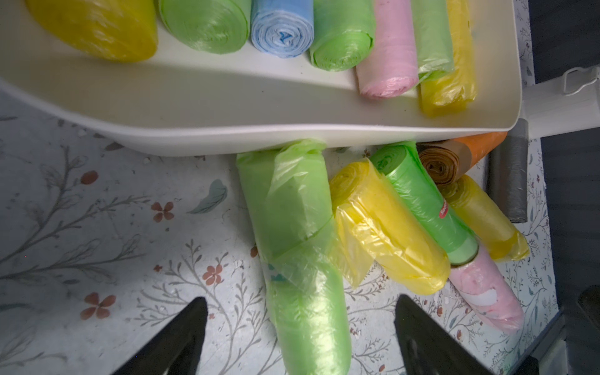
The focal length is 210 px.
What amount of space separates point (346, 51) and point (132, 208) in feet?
0.562

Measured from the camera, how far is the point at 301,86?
0.175 m

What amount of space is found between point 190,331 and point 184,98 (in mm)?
122

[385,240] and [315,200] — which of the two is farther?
[385,240]

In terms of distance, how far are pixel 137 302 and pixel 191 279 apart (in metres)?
0.028

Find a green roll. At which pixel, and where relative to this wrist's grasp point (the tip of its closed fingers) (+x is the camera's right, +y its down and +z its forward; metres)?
(292, 211), offset (-0.004, -0.037, 0.029)

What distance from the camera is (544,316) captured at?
1.391ft

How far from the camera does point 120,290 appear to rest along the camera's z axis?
11.7cm

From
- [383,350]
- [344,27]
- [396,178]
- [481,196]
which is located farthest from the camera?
[481,196]

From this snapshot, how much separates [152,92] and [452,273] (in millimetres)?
314

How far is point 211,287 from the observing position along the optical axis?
0.457 feet

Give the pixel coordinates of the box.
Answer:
(227, 107)

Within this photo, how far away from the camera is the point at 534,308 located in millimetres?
402

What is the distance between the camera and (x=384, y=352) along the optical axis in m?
0.212

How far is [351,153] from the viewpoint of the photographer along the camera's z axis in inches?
7.92

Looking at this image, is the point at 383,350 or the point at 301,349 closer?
the point at 301,349

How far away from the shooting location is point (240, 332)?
0.481 feet

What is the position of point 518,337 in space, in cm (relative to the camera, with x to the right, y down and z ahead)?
(37.8, 24.2, 36.2)

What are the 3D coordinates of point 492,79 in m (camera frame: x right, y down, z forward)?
(0.204, -0.107, 0.222)
